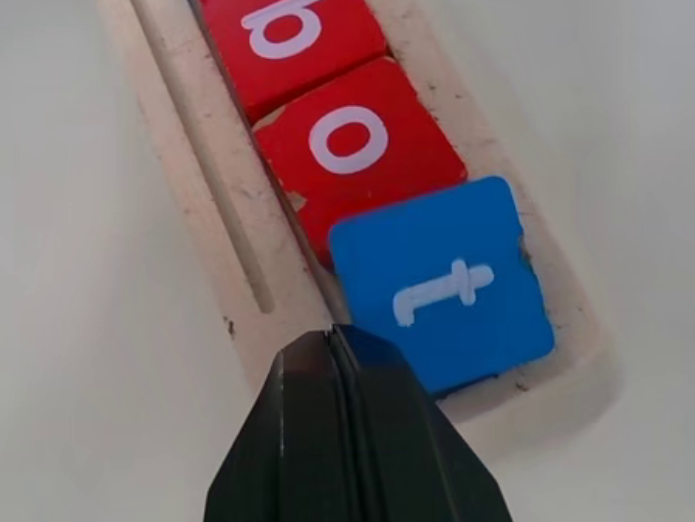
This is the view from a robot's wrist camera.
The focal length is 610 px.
How far does the camera sit from the surface at (x=362, y=67) (meters)?

0.120

How far does the camera sit from the surface at (x=458, y=418) (meters)?

0.106

How far does the camera sit from the surface at (x=443, y=216) (meters)?

0.104

